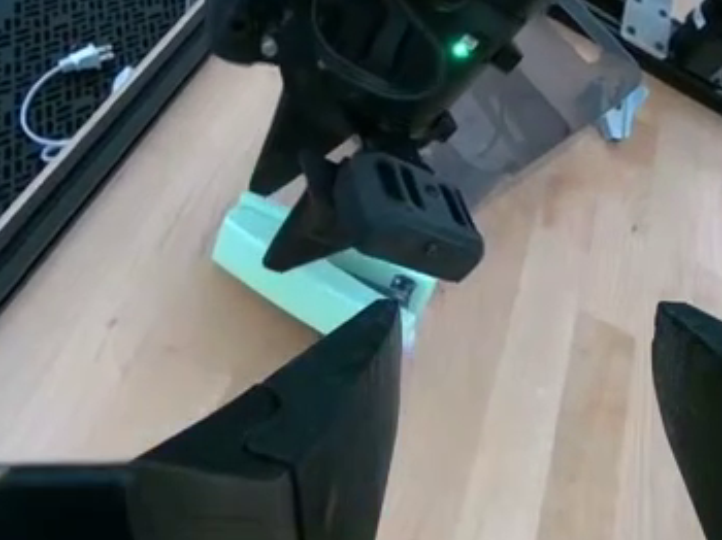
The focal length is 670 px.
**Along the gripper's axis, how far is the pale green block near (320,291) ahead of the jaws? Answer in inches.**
around 8.4 inches

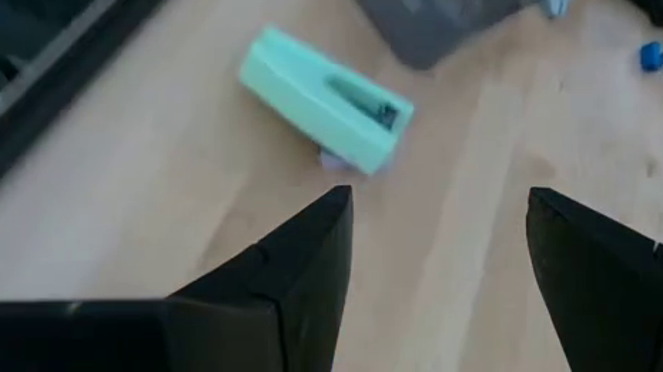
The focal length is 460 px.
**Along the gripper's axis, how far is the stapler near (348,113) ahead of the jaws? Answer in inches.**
around 7.4 inches

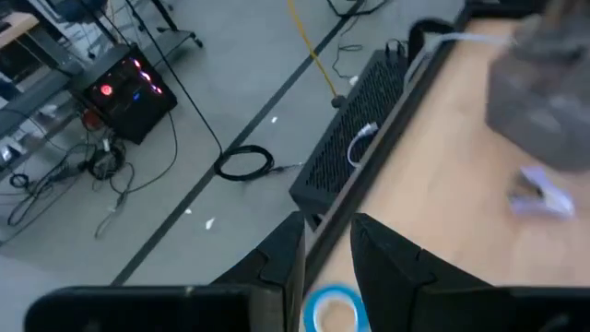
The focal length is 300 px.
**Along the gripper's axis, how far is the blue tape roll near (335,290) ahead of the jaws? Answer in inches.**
around 5.4 inches

